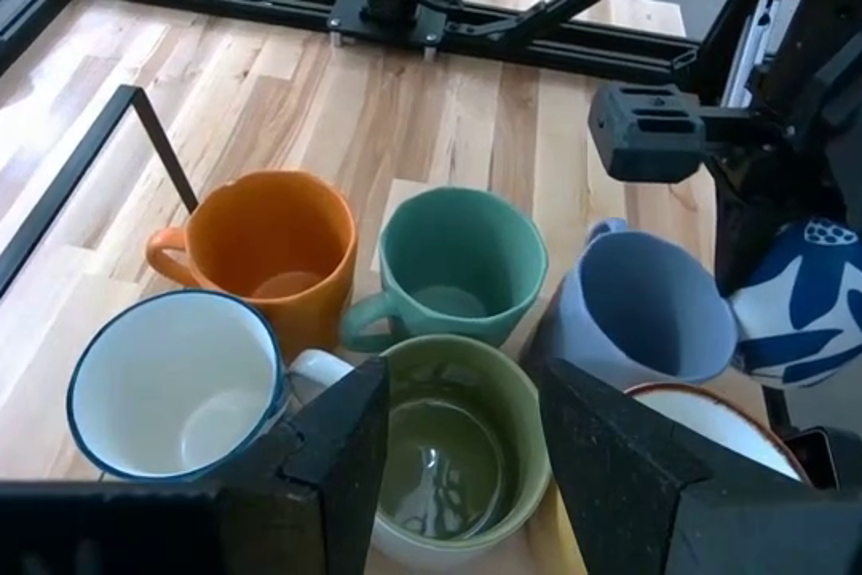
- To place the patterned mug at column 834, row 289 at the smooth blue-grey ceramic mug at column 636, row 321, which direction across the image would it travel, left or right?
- left
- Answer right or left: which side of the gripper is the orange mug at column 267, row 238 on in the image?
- left
